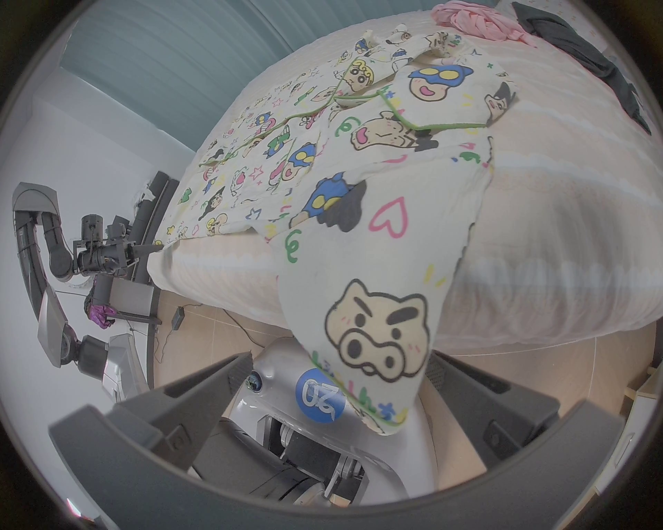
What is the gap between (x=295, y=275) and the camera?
11.1cm

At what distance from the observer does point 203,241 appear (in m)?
0.230

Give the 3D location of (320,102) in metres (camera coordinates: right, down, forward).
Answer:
(-0.014, -0.219, 0.189)

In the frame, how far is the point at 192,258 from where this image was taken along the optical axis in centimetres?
24.5

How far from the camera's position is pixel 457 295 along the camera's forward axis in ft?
0.334

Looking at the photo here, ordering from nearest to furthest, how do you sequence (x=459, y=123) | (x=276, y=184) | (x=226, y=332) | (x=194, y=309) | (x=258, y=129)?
(x=459, y=123)
(x=276, y=184)
(x=258, y=129)
(x=226, y=332)
(x=194, y=309)

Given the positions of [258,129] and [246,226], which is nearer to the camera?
[246,226]

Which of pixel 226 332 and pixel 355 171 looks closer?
pixel 355 171

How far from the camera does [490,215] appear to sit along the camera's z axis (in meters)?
0.079

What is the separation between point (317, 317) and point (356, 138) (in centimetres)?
12.1

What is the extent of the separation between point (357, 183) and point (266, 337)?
0.727 m

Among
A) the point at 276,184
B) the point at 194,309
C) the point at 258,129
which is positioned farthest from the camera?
the point at 194,309

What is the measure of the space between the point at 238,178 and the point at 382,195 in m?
0.231

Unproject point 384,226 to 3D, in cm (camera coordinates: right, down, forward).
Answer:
(2.7, -1.9, 8.8)

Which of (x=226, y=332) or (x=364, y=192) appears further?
(x=226, y=332)

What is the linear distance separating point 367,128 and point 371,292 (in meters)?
0.111

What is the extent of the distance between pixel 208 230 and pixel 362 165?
0.766ft

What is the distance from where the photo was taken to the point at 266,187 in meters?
0.179

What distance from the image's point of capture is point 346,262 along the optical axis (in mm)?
94

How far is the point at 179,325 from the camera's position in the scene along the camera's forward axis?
1136 mm

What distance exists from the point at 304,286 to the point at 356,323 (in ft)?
0.130

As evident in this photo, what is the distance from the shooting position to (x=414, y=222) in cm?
8.1

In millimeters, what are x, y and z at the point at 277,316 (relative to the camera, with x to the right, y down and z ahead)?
(-60, 57, 191)
